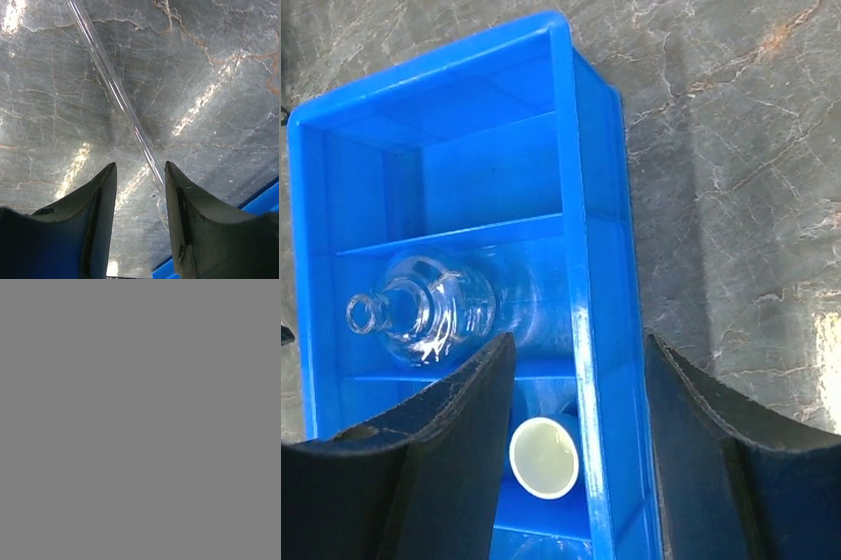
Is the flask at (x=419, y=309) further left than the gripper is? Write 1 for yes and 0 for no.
1

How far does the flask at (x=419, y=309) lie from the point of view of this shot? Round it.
Close to 27cm.

